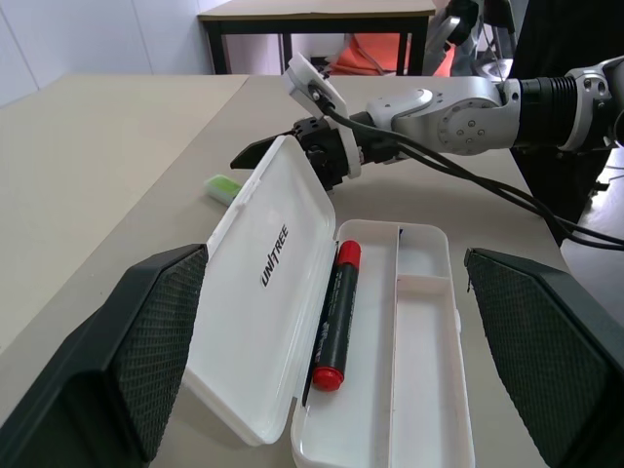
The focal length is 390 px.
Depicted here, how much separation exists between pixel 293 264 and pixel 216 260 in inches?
2.91

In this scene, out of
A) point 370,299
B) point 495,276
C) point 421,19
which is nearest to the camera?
point 495,276

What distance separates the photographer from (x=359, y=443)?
18.0 cm

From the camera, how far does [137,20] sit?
0.831m

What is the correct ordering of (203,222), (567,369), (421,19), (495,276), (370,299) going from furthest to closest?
(421,19) → (203,222) → (370,299) → (495,276) → (567,369)

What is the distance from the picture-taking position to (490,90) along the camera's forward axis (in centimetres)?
30.4

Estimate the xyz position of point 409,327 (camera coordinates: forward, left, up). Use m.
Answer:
(0.233, -0.060, -0.055)

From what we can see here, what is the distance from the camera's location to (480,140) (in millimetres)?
314

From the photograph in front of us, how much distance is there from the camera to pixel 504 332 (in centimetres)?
8.3

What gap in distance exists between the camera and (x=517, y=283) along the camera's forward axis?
0.078 meters

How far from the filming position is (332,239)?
311 millimetres

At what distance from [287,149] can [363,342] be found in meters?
0.131

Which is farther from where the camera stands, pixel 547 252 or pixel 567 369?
pixel 547 252

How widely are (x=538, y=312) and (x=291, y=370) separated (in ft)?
0.501

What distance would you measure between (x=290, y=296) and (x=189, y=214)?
0.158 meters

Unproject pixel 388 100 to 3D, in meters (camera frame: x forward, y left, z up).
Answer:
(0.327, -0.066, 0.118)

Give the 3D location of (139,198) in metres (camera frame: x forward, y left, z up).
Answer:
(0.362, 0.164, 0.037)

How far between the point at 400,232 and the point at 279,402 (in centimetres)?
16.0

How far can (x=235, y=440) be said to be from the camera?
0.185 metres

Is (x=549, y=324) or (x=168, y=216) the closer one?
(x=549, y=324)

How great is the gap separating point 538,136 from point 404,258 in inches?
6.11

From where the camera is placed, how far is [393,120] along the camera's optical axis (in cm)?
31.7
